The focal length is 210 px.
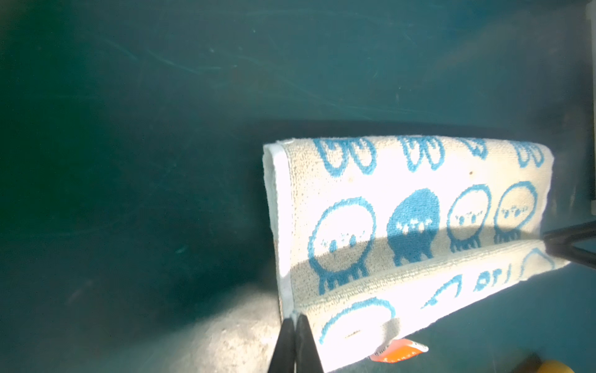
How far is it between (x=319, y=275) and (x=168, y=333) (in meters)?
0.08

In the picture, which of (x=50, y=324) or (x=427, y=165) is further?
(x=427, y=165)

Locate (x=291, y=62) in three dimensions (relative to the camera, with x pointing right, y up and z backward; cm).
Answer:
(-0.2, 7.3, -12.3)

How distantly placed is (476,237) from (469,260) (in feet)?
0.11

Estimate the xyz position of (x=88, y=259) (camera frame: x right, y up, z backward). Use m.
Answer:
(-0.092, -0.027, -0.093)

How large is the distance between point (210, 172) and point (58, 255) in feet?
0.23

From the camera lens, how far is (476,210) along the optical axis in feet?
0.53

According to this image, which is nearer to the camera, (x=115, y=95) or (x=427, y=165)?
(x=115, y=95)

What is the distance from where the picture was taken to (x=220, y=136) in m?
0.11

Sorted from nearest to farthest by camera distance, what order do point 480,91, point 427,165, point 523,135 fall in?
point 427,165, point 480,91, point 523,135

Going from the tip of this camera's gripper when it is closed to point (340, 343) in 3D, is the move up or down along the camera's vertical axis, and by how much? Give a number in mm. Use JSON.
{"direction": "down", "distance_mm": 22}

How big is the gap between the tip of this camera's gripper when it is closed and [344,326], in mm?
33

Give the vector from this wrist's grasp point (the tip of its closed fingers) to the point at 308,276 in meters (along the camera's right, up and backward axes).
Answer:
(0.008, 0.009, -0.018)

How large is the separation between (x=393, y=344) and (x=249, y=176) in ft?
0.50

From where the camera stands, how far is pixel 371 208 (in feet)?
0.40

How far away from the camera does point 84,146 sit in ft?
0.30

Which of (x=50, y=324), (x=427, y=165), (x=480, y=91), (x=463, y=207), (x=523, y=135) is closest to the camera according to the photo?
(x=50, y=324)

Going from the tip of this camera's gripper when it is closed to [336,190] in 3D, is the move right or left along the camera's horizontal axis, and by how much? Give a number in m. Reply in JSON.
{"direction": "right", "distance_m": 0.023}

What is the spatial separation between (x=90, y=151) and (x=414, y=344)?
233mm

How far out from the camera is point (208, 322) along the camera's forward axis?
0.11 metres

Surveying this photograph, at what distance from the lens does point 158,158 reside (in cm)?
10.1

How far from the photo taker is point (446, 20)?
6.62 inches

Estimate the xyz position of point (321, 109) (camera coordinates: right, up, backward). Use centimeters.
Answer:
(1.6, 5.0, -13.1)

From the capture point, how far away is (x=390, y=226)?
132 millimetres

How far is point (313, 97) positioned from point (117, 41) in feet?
0.32

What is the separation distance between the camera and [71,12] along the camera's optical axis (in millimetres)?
89

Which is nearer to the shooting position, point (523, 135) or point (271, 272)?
point (271, 272)
